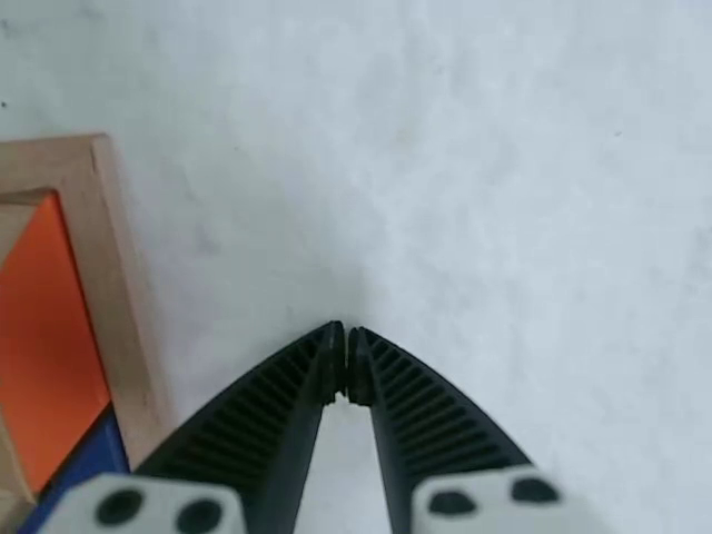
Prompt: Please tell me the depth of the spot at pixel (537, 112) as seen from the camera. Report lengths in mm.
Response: 107 mm

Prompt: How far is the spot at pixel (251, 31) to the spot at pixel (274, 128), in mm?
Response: 19 mm

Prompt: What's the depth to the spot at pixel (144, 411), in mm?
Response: 115 mm

